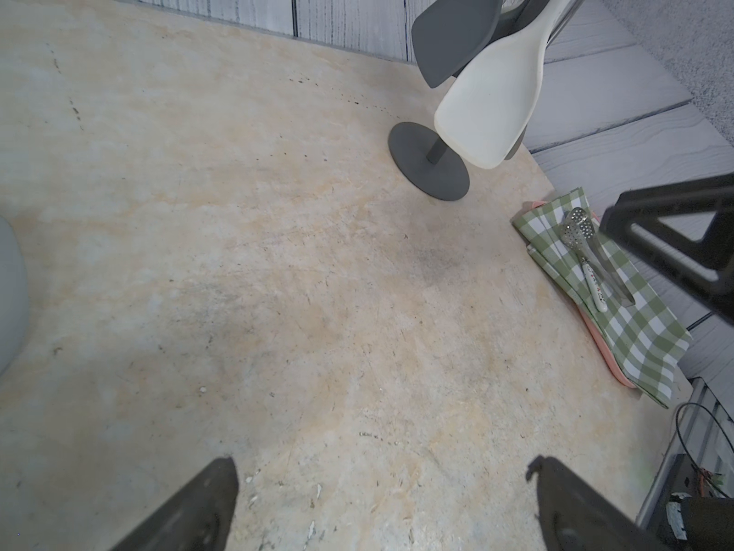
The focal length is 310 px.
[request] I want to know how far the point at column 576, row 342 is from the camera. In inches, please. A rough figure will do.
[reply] Its depth is about 16 inches.
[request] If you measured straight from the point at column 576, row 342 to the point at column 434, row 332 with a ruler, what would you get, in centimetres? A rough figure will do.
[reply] Roughly 24 centimetres.
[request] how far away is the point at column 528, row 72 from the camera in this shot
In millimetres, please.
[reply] 304 millimetres or so.
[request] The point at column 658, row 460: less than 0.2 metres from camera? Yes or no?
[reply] No.
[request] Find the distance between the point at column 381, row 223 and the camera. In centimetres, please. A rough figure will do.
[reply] The depth is 35 centimetres.
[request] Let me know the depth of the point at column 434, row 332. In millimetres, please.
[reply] I'd estimate 311 millimetres.
